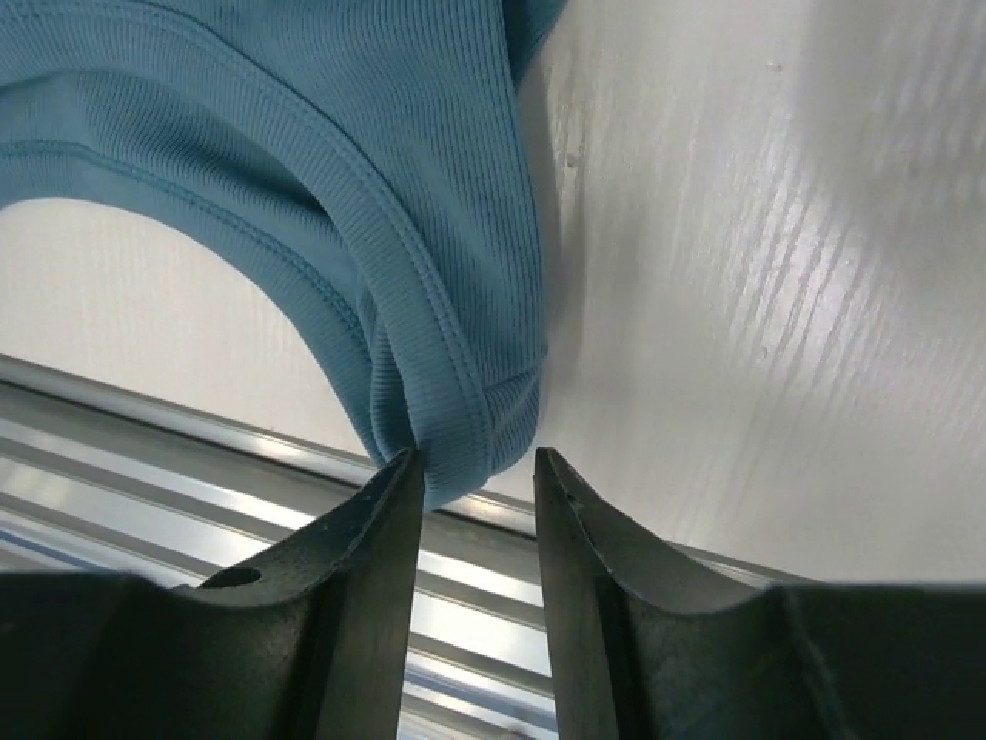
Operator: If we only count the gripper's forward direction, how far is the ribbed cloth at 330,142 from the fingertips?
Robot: 6.1 cm.
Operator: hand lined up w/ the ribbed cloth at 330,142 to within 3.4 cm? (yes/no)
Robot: No.
